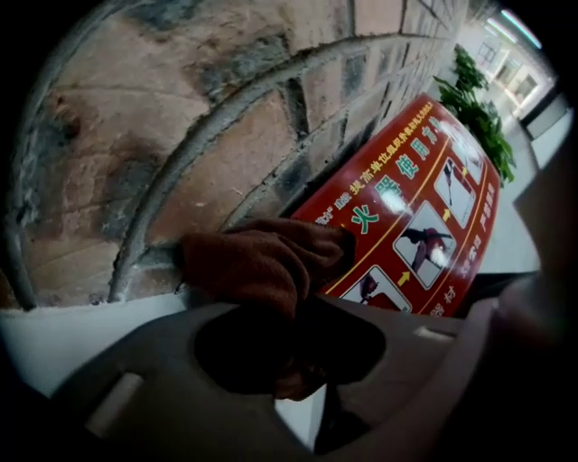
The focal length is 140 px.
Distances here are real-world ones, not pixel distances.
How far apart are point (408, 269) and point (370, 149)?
11.6 centimetres

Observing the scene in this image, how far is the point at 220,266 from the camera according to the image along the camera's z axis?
8.6 cm

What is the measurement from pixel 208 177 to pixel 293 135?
0.209 feet

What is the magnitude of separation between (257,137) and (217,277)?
0.305 feet

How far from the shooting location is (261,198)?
0.12m

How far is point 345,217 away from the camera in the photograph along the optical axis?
0.11m

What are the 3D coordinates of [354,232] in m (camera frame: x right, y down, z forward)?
(0.054, 0.004, 0.105)

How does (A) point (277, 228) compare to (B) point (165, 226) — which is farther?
(A) point (277, 228)

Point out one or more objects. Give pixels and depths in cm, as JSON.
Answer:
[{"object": "brown cloth", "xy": [258, 262], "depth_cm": 8.5}]

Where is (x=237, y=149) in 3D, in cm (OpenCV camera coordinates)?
(-2.6, -4.1, 6.3)

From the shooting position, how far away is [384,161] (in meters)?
0.10

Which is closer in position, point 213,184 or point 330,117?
point 213,184

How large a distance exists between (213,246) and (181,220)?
0.092 ft

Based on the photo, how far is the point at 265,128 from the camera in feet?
0.21

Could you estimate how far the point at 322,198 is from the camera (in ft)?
0.36

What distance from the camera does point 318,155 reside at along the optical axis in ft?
0.44

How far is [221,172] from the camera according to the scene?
6.6 cm

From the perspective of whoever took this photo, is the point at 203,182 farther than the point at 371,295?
No
